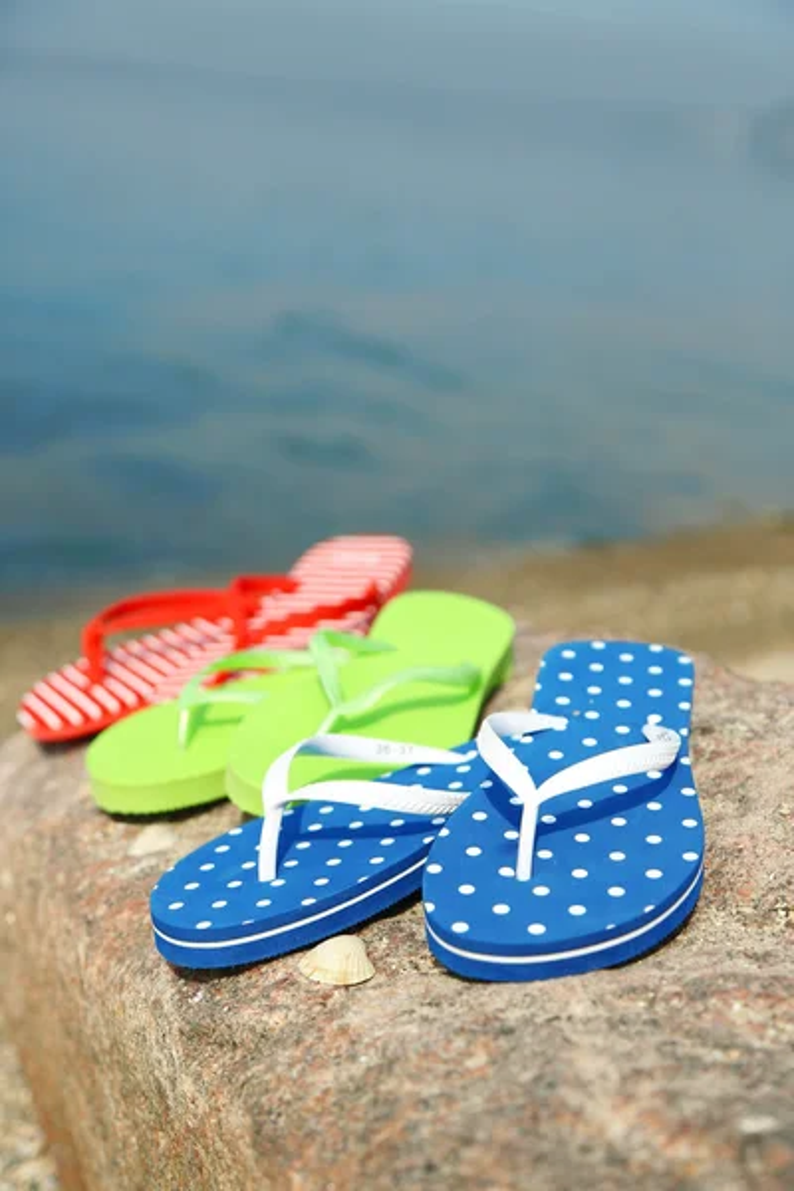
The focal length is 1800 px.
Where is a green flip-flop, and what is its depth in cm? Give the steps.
Position in the image: (197, 729)
Edges: (96, 800), (350, 634)
Apparent size = sqrt((350 - 96)^2 + (800 - 634)^2) = 303 px
True size ≈ 12.5 cm
Distance = focal length * true size / apparent size = 1800 * 12.5 / 303 = 74.3 cm
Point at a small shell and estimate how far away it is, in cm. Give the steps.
Position in the image: (338, 961)
Edges: (298, 963), (368, 961)
Apparent size = sqrt((368 - 298)^2 + (963 - 961)^2) = 70 px
True size ≈ 2.2 cm
Distance = focal length * true size / apparent size = 1800 * 2.2 / 70 = 56.6 cm
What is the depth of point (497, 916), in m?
0.55
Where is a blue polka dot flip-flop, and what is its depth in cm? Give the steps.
Position in the image: (314, 854)
Edges: (159, 949), (548, 719)
Apparent size = sqrt((548 - 159)^2 + (949 - 719)^2) = 452 px
True size ≈ 15.0 cm
Distance = focal length * true size / apparent size = 1800 * 15.0 / 452 = 59.7 cm
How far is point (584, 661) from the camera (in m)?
0.74
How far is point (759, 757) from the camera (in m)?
0.68
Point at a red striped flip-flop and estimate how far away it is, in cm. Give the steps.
Position in the image: (213, 632)
Edges: (18, 711), (407, 552)
Apparent size = sqrt((407 - 18)^2 + (711 - 552)^2) = 420 px
True size ≈ 20.9 cm
Distance = focal length * true size / apparent size = 1800 * 20.9 / 420 = 89.6 cm
